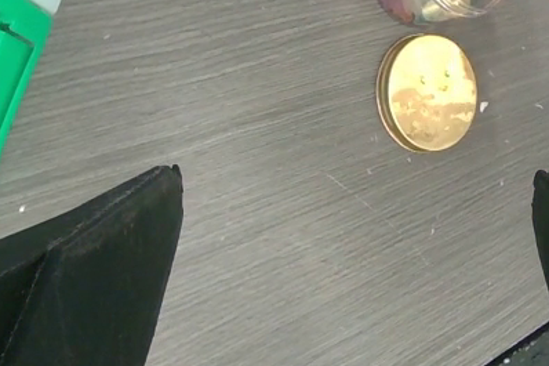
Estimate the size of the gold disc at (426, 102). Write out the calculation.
True span: about 8.1 cm
Edges: (426, 35), (426, 151)
Span in pixels = 151 - 35 = 116 px
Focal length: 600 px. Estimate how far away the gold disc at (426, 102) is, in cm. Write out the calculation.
Distance from the camera = focal length * true span / span in pixels = 600 * 8.1 / 116 = 41.9 cm
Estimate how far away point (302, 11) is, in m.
0.38
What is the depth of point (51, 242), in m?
0.09
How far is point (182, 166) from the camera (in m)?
0.33
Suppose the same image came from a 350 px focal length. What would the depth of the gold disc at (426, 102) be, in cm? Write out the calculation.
Distance from the camera = focal length * true span / span in pixels = 350 * 8.1 / 116 = 24.4 cm
